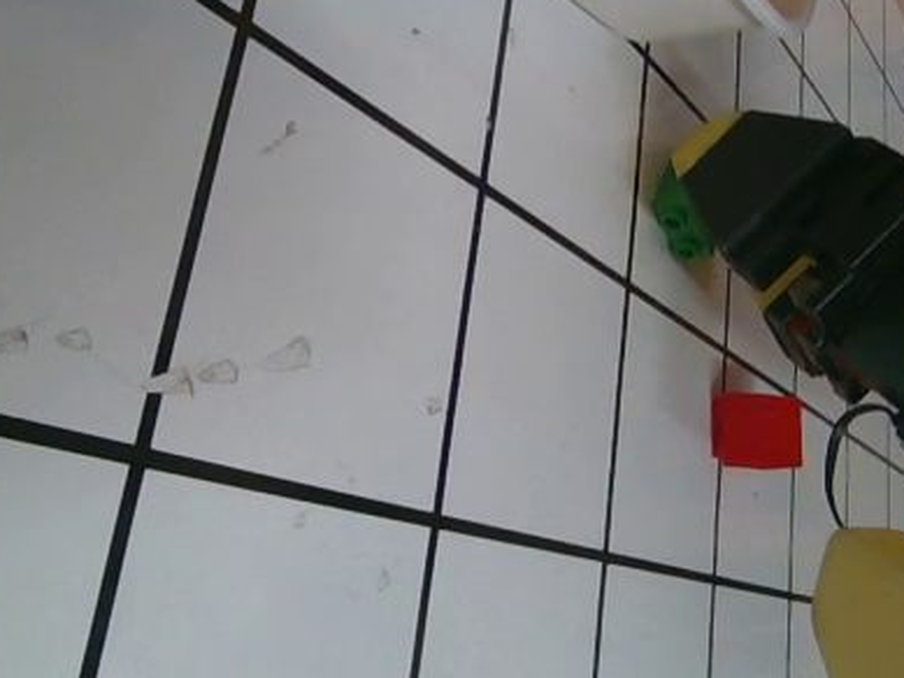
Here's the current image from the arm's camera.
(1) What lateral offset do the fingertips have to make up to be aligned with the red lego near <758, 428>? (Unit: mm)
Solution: 162 right
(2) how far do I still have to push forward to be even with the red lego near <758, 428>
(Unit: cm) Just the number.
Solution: 24.7
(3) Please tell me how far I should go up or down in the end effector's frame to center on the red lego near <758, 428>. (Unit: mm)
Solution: 176 down
